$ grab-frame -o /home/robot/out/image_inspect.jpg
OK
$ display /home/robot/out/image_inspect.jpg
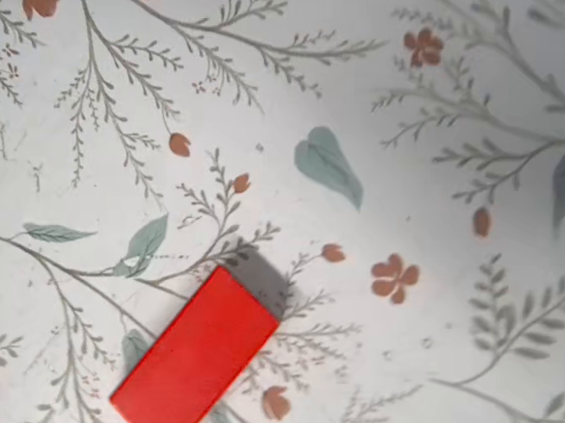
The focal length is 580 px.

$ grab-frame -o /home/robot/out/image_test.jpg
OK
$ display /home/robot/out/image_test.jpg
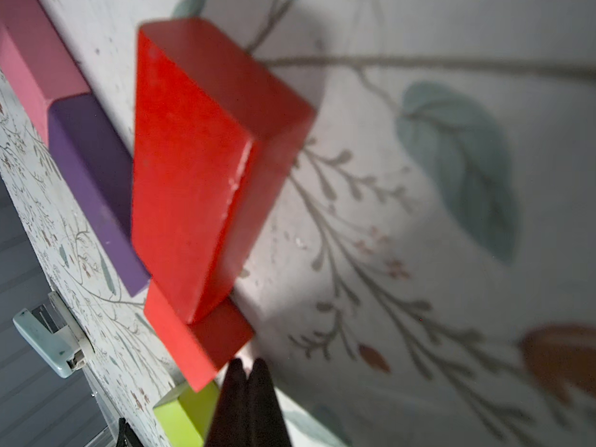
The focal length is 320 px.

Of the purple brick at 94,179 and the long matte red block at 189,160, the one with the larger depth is the purple brick.
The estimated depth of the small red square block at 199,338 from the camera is 8.5 cm.
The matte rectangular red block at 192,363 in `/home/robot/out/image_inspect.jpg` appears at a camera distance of 19.7 cm.
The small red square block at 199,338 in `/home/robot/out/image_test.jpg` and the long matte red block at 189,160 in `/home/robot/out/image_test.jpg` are 5.1 cm apart.
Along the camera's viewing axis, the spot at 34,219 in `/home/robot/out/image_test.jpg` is 27.4 cm out.
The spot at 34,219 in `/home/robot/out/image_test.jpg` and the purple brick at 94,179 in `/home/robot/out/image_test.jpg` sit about 26.8 cm from each other.
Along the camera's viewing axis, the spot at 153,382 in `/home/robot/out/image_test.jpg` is 20.6 cm out.
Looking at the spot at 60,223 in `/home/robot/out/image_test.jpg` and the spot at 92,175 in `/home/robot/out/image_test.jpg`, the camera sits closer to the spot at 92,175 in `/home/robot/out/image_test.jpg`.
